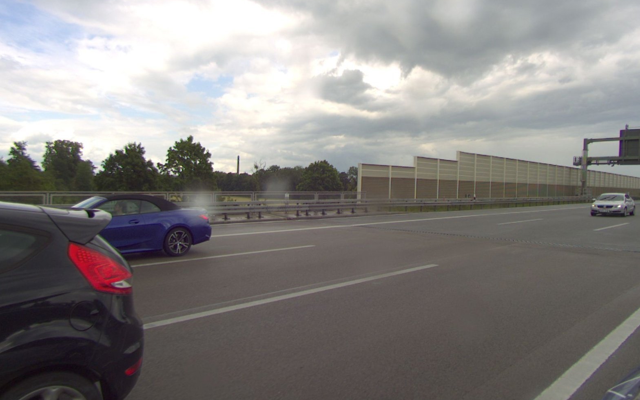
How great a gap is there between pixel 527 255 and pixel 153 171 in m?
43.0

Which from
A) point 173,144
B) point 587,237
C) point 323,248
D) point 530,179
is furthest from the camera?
point 530,179

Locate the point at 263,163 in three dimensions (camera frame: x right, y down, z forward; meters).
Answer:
(-8.75, -5.41, 62.09)

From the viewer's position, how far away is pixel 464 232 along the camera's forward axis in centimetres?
1451

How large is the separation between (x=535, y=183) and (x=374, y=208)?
136ft

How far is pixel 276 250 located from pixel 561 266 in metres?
5.94

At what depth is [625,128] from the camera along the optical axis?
67.5m

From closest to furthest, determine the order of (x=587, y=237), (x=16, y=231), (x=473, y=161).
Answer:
1. (x=16, y=231)
2. (x=587, y=237)
3. (x=473, y=161)

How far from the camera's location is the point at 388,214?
959 inches

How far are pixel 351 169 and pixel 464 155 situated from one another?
34.1m

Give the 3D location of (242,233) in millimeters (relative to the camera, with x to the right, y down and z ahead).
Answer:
(-2613, 1066, 13477)

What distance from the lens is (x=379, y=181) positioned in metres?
34.5

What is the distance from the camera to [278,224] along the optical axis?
17534 mm

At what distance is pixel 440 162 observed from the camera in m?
41.3

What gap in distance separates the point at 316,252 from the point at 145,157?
3993 centimetres

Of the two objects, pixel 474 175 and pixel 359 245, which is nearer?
pixel 359 245

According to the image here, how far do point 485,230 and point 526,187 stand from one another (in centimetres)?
4703

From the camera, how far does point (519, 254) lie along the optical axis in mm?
9722

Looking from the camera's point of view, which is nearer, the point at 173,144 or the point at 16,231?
the point at 16,231

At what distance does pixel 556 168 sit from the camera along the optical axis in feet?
216

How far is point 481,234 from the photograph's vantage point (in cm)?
1396

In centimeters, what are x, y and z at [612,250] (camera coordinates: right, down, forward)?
(718, 120, 1050)

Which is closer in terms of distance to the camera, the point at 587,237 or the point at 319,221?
the point at 587,237
